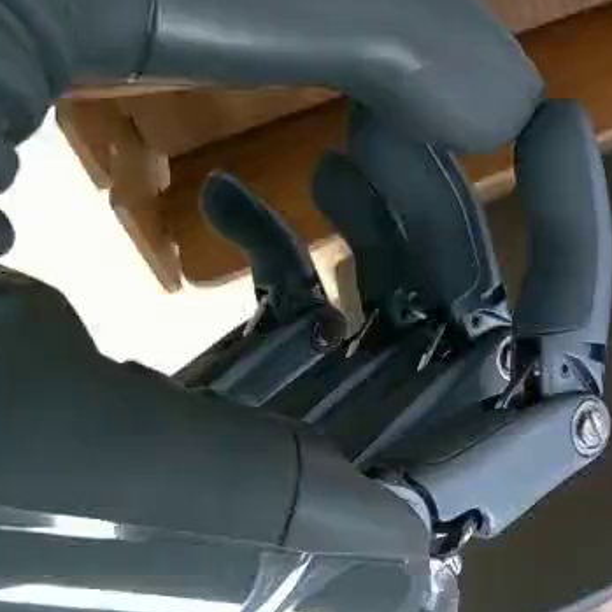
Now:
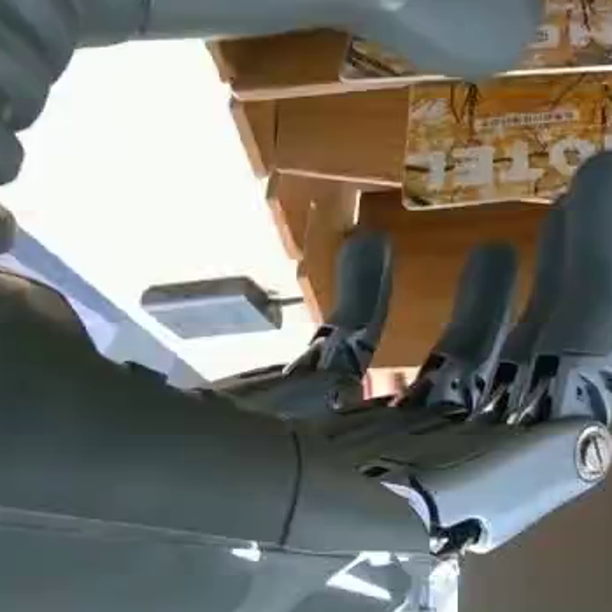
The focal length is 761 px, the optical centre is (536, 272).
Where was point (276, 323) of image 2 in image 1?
hidden
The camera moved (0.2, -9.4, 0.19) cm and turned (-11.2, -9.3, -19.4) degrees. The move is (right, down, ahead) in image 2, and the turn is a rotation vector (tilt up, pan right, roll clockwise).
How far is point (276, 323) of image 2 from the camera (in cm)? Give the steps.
Match in image 1: hidden, so can't triangulate
Depth ≈ 50.6 cm
